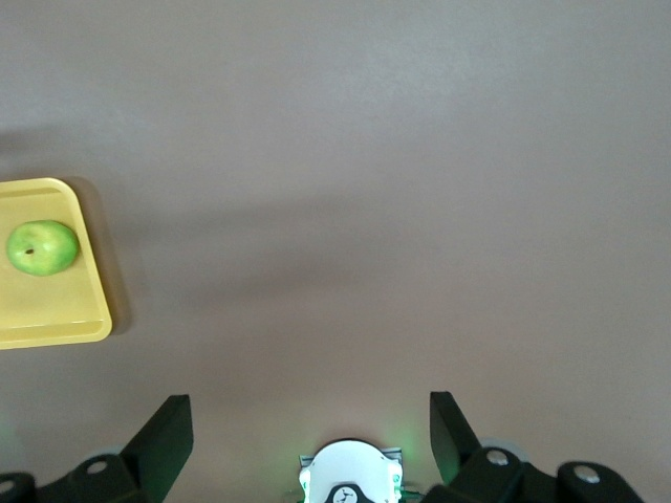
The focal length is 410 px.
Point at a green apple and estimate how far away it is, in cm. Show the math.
Pixel: (43, 246)
Edge pixels: (42, 220), (42, 276)
Size in the image = 276 - 220 = 56 px
True size ≈ 8.0 cm
Distance from the camera = focal length · true size / size in the image = 410 · 8.0 / 56 = 58.6 cm
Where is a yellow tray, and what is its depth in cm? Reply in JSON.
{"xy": [61, 308], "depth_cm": 66.4}
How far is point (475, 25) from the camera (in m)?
0.525
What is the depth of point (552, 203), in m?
0.588
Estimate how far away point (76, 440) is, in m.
0.745
